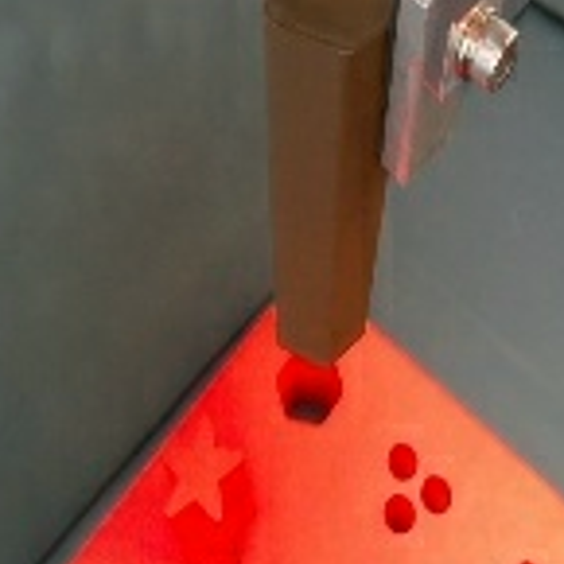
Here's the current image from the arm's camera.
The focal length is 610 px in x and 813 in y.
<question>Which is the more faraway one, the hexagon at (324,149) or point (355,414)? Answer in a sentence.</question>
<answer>As for the hexagon at (324,149) and point (355,414), the farther away is point (355,414).</answer>
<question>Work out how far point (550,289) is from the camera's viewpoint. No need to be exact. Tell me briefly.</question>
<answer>Looking through the camera, point (550,289) is about 41 centimetres away.</answer>
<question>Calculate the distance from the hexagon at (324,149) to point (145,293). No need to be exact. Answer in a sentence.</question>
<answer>Between the hexagon at (324,149) and point (145,293), the distance is 25 centimetres.</answer>
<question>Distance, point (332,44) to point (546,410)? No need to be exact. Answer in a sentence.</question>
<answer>In the real scene, point (332,44) and point (546,410) are separated by 31 centimetres, point to point.</answer>
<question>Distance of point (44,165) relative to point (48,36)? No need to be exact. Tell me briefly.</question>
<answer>From point (48,36) to point (44,165) it is 5 centimetres.</answer>
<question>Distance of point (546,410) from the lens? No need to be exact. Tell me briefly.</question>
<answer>The range from the camera to point (546,410) is 37 centimetres.</answer>
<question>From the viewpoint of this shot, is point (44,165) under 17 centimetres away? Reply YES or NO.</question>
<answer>NO</answer>
